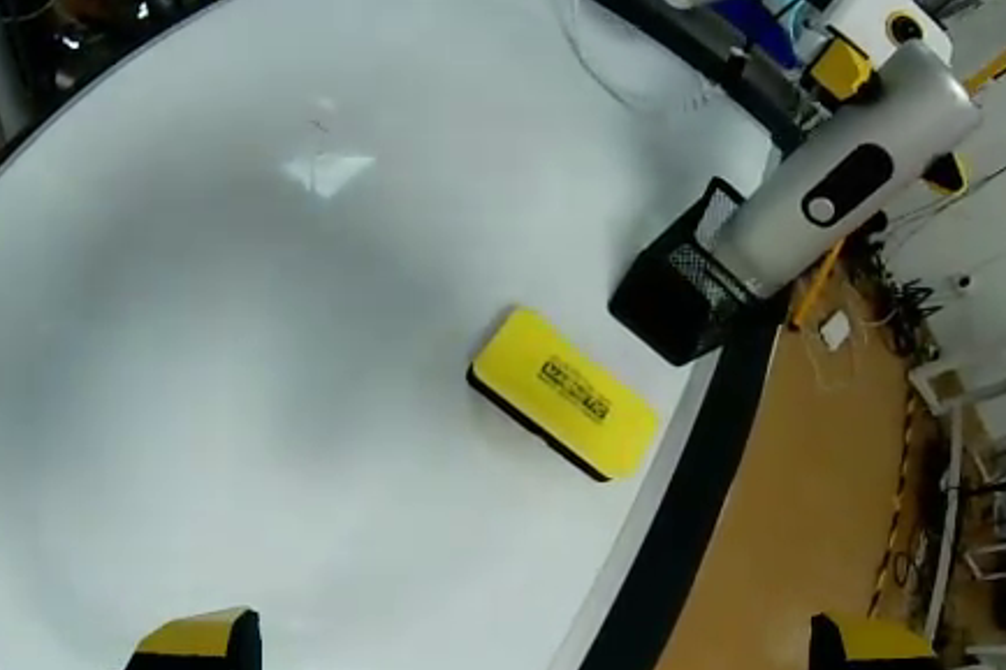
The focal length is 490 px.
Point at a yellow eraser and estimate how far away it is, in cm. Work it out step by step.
Location: (562, 397)
Opposite edges: (492, 339), (640, 458)
Span in pixels = sqrt((640 - 492)^2 + (458 - 339)^2) = 190 px
Physical span ≈ 10.9 cm
Depth = focal length * physical span / span in pixels = 490 * 10.9 / 190 = 28.1 cm
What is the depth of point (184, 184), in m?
0.240
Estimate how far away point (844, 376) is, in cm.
169.1
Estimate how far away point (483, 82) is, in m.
0.353
